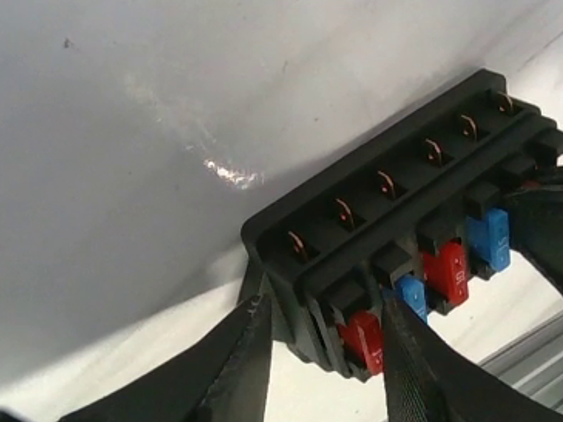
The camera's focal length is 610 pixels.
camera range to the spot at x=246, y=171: 14.8 centimeters
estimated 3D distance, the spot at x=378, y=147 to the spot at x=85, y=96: 7.5 centimeters
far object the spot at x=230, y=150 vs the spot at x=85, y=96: the spot at x=230, y=150
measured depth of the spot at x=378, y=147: 16.0 centimeters
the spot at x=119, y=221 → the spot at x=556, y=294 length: 21.5 centimeters
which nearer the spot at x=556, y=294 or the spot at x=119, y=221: the spot at x=119, y=221
